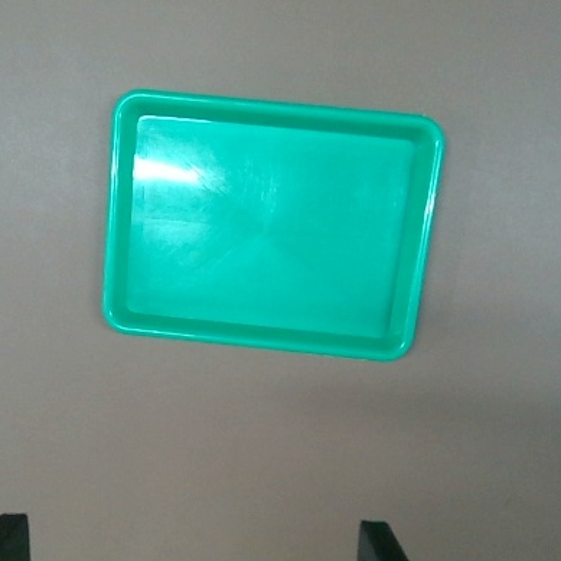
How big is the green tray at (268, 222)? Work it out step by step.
Real size ≈ 34.0 cm
Edge pixels: (107, 209), (428, 241)
Size in pixels = √((428 − 107)² + (241 − 209)²) = 323 px
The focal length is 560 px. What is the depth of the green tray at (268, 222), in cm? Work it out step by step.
Distance from the camera = focal length × real size / size in pixels = 560 × 34.0 / 323 = 58.9 cm
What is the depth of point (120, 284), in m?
0.62
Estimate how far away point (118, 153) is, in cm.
58.0
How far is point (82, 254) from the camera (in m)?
0.62
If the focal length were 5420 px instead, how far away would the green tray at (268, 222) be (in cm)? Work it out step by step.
Distance from the camera = focal length × real size / size in pixels = 5420 × 34.0 / 323 = 570.5 cm
